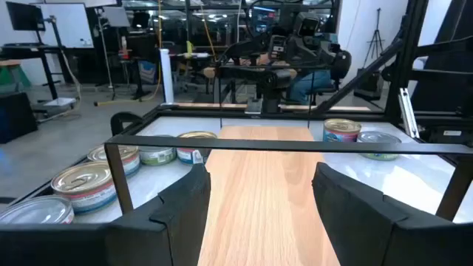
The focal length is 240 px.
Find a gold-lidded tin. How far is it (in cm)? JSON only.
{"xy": [83, 183], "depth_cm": 34.6}
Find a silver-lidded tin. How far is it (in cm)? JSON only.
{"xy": [45, 209], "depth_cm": 28.8}
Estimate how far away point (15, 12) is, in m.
3.021
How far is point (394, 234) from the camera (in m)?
0.057
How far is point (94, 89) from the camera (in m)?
4.232
